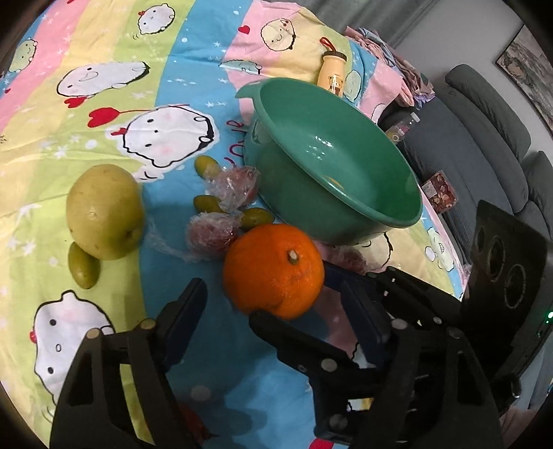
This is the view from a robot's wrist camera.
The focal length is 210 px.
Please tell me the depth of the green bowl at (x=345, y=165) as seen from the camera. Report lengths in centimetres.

28.6 cm.

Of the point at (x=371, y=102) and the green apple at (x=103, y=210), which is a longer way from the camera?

The point at (x=371, y=102).

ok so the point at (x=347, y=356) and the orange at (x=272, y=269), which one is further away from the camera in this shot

The orange at (x=272, y=269).

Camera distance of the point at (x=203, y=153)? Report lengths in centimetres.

18.9 cm.

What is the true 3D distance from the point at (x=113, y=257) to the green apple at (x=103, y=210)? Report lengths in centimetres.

3.3 cm.

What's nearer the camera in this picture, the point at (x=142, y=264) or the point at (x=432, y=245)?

The point at (x=142, y=264).

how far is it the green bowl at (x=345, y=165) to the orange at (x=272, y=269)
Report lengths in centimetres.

23.2 cm.

